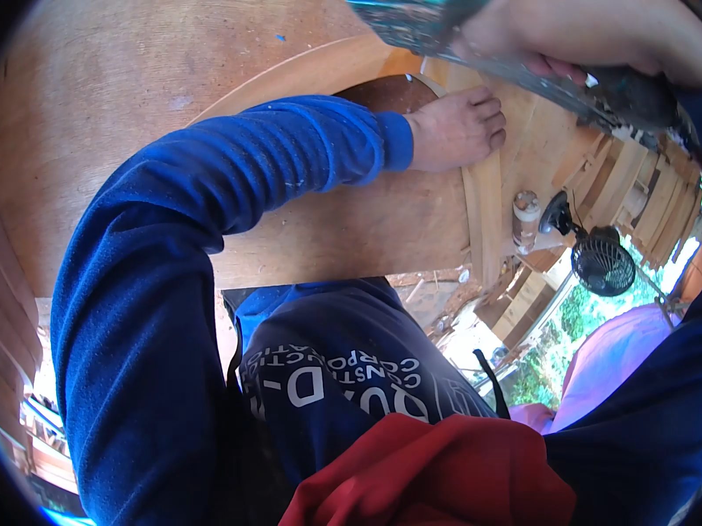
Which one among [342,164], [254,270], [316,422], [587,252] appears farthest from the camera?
[587,252]

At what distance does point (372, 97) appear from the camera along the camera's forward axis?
25.7cm

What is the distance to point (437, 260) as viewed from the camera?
48.9 centimetres

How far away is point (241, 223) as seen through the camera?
18.9 centimetres

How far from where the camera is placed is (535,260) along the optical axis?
2170 mm

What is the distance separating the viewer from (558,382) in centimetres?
402.5

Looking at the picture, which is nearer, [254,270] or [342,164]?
[342,164]

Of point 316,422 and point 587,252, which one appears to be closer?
point 316,422

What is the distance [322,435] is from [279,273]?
0.262 m

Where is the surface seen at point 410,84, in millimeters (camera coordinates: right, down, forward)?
(66, -205, 256)

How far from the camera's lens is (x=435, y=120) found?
0.779 ft

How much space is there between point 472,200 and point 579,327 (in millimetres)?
7561

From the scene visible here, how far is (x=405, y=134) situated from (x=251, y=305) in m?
0.398

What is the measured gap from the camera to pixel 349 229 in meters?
0.374

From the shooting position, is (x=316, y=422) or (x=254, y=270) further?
(x=254, y=270)

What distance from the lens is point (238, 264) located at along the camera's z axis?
0.339 m

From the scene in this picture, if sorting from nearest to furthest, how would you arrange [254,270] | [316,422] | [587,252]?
[316,422] < [254,270] < [587,252]

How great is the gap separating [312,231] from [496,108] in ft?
0.919

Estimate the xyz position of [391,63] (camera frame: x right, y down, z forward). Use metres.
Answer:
(0.035, -0.185, 0.199)

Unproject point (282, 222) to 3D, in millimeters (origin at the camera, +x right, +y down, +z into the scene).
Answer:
(-85, -50, 326)

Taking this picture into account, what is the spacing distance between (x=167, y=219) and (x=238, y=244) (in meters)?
0.194

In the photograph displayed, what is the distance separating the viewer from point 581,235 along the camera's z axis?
0.508 meters

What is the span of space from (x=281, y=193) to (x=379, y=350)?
6.48 inches
